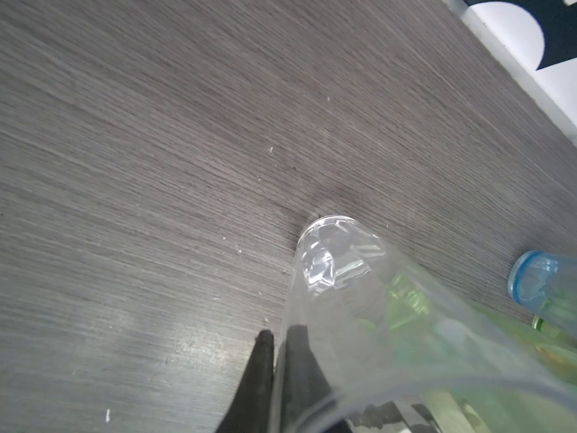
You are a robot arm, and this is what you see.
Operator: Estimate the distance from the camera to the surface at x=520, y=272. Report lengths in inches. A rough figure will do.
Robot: 11 in
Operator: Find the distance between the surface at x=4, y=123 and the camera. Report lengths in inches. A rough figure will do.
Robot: 5 in
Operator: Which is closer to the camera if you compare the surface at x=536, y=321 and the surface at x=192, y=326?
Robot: the surface at x=192, y=326
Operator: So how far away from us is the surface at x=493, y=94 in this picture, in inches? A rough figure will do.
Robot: 9 in
